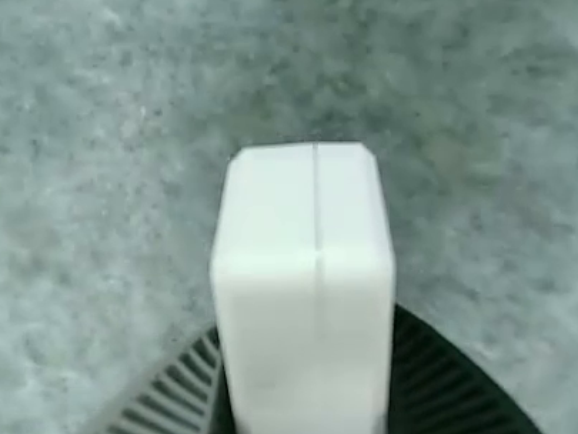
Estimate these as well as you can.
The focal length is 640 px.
How far apart, point to point, are point (114, 291) and point (537, 314)?
Options: 4.8 cm | 8.7 cm | 2.7 cm
8.7 cm
Has point (114, 291) got more than 6 cm of space between it and the camera?
Options: No | Yes
Yes
Along the viewing direction, how far away is point (351, 140)?
Options: 20.3 cm | 12.2 cm | 7.4 cm
12.2 cm
Depth comparison between point (328, 319) and point (69, 114): which is farther?
Options: point (69, 114) | point (328, 319)
point (69, 114)
How far is point (259, 109) from me, looking through this camera?
Options: 12.1 cm | 5.6 cm
12.1 cm
distance camera point (551, 182)
Options: 12.5 cm | 19.1 cm | 29.3 cm
12.5 cm
distance from point (259, 109) to point (69, 114)?
Options: 2.0 cm | 5.8 cm | 9.8 cm | 3.4 cm
3.4 cm
